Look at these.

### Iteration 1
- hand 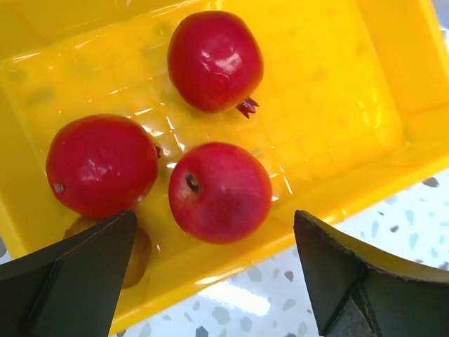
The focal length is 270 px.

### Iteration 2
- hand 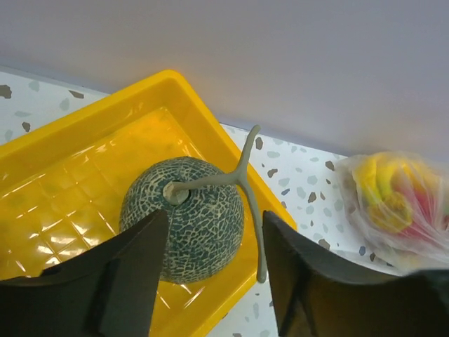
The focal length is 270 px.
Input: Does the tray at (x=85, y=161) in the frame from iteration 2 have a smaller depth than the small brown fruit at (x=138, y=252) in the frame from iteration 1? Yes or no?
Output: no
